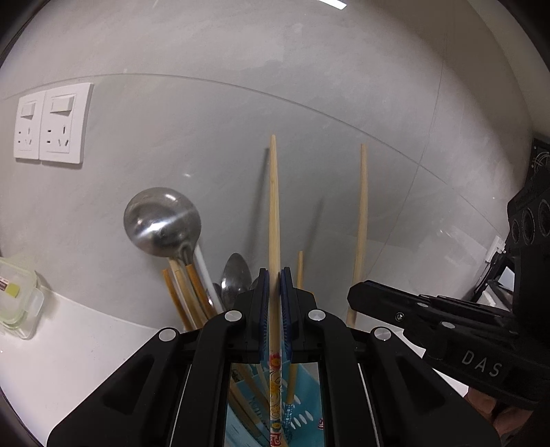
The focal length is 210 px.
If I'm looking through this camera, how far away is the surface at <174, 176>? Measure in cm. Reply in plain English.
The estimated depth of the surface at <174, 176> from the camera is 17.9 cm.
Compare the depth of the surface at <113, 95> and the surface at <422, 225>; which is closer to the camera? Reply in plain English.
Measured from the camera, the closer of the surface at <113, 95> and the surface at <422, 225> is the surface at <113, 95>.
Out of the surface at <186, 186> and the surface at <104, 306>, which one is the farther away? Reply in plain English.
In terms of distance to the camera, between the surface at <186, 186> and the surface at <104, 306> the larger belongs to the surface at <104, 306>.
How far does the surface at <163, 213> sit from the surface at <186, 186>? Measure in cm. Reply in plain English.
As the crow flies, the surface at <186, 186> to the surface at <163, 213> is 5.3 cm.
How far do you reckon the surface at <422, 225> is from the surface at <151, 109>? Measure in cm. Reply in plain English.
Straight-line distance, the surface at <422, 225> to the surface at <151, 109>: 36.6 cm.
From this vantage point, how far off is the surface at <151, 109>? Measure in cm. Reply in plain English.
The surface at <151, 109> lies at roughly 14.6 cm from the camera.
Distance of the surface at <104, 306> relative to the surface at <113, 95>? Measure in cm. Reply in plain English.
The distance of the surface at <113, 95> from the surface at <104, 306> is about 29.6 cm.
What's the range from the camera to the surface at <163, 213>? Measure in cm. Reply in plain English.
The distance between the lens and the surface at <163, 213> is 14.0 cm.
